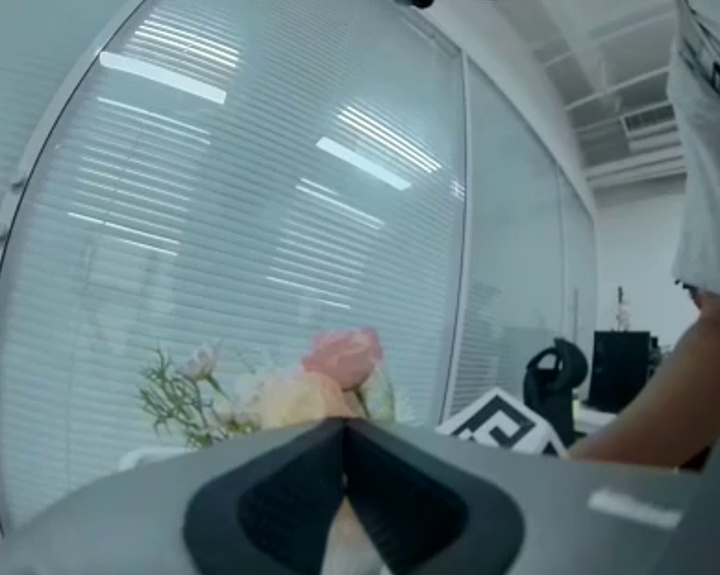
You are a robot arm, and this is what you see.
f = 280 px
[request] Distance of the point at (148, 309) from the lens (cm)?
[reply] It's about 44.0 centimeters away.
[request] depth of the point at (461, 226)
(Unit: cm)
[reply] 99.5 centimeters.
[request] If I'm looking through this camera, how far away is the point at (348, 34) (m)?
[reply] I'd estimate 0.762 meters.
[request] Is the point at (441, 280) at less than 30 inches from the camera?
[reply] no
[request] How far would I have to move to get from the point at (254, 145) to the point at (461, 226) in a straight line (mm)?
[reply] That's roughly 752 millimeters.
